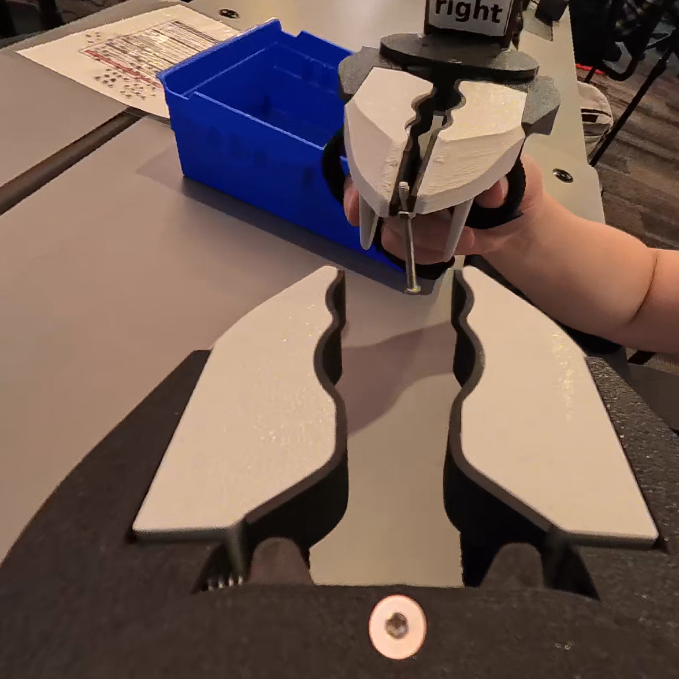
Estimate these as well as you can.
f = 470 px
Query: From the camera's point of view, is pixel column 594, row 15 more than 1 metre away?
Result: yes
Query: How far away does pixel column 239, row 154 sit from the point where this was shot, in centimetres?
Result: 42.9 centimetres
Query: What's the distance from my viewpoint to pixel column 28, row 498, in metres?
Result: 0.301 metres
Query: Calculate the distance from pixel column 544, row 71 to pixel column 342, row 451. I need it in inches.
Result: 48.2 inches
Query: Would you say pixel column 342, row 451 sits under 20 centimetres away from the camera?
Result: yes
